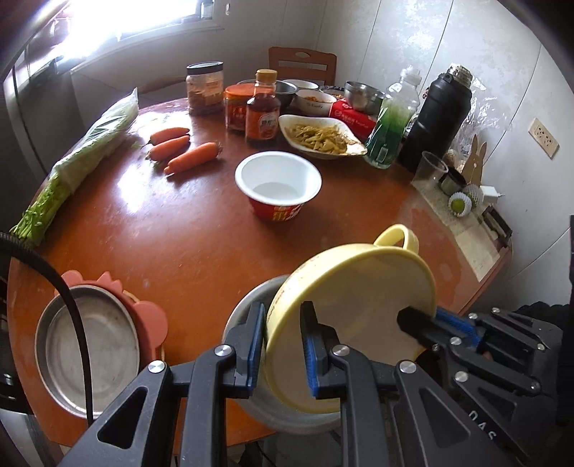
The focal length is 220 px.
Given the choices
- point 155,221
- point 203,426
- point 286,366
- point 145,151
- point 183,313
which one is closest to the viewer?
point 203,426

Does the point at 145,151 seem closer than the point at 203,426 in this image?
No

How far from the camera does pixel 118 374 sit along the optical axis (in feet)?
0.47

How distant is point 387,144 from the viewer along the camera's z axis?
36.4cm

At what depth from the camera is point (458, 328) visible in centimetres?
9.5

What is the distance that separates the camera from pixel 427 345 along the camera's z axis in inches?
4.01

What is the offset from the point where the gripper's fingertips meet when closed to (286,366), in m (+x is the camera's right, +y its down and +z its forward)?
(0.001, 0.030, -0.018)

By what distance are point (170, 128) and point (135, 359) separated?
43.2 centimetres

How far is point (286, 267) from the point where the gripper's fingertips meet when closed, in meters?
0.13

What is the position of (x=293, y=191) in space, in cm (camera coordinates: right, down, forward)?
(1.4, -9.0, 32.5)

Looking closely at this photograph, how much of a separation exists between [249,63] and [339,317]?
1.46m

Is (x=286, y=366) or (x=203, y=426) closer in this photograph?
(x=203, y=426)

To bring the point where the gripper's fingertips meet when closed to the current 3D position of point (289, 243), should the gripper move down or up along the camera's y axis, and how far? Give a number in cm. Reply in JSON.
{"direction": "up", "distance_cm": 4.4}

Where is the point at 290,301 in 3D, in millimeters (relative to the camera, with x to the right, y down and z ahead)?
(2, 21, 91)

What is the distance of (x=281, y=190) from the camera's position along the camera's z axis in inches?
13.07

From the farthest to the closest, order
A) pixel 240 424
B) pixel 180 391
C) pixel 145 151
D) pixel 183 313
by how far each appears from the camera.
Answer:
1. pixel 145 151
2. pixel 183 313
3. pixel 240 424
4. pixel 180 391

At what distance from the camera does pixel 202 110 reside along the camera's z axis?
17.90 inches

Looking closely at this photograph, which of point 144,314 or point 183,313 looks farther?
point 183,313

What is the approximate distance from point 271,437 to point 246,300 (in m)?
0.14

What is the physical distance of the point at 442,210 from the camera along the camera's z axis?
1.248 ft

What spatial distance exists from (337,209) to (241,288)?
187 millimetres

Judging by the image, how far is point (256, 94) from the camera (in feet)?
1.03

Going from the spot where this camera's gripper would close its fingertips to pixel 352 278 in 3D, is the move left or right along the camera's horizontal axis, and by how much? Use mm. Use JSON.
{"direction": "right", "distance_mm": 40}

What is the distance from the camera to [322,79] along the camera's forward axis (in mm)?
1011

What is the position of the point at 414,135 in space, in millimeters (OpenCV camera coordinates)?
(295, -262, 388)

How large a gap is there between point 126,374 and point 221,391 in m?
0.17

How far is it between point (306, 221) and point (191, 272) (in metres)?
0.17
